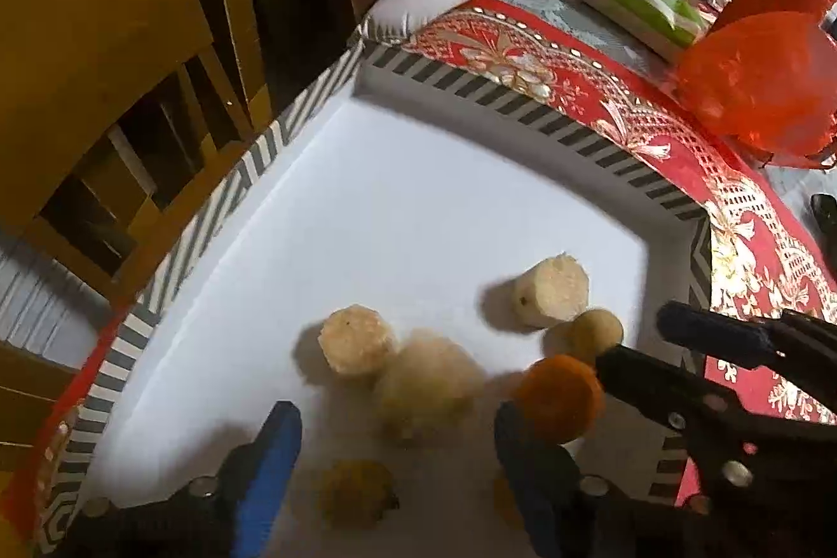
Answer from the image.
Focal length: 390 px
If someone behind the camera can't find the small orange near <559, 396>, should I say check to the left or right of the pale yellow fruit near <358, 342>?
Right
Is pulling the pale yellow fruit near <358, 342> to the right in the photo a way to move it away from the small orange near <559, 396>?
No
